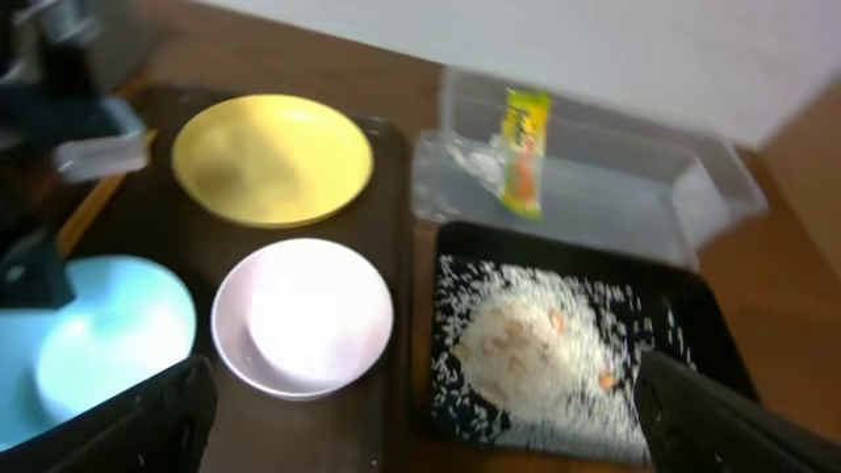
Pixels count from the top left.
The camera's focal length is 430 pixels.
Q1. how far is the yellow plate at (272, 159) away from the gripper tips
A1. 38.8 centimeters

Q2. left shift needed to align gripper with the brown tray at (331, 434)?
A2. yep

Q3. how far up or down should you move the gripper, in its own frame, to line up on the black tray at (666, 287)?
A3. down by 15.2 centimeters

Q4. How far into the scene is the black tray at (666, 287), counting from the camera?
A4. 42.2 centimeters

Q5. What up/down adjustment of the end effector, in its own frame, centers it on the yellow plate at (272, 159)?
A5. down by 4.0 centimeters

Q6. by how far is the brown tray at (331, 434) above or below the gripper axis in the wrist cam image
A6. down by 17.4 centimeters

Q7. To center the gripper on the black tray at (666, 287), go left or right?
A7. right

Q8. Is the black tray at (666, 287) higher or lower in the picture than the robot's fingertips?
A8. higher

